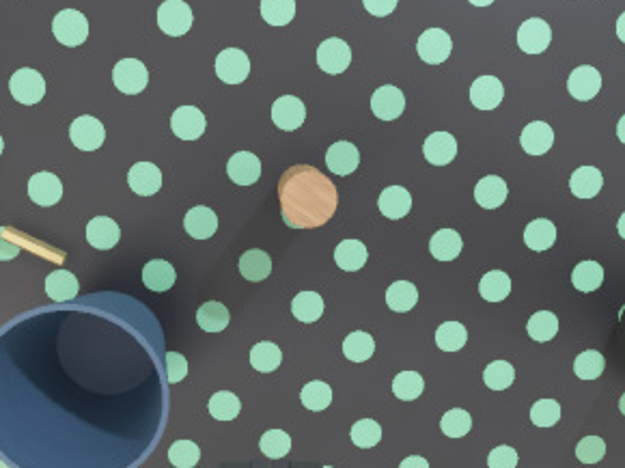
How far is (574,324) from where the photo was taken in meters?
0.41

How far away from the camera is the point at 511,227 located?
0.40m

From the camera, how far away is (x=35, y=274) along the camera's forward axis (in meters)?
0.39

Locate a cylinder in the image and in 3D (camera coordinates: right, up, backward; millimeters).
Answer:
(307, 197), at (-3, 17, -328)

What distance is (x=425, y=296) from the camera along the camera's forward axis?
403 millimetres

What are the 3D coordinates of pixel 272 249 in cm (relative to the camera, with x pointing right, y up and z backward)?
(-2.3, -0.9, -39.3)

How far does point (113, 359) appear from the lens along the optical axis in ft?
1.28

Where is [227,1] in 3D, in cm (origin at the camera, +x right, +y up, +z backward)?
(-4.5, 12.2, -37.1)

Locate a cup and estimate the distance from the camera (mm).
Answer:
(74,391), 385 mm

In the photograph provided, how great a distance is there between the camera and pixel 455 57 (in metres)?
0.38

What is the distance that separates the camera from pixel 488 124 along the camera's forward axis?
0.39 m

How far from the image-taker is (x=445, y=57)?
38.3cm
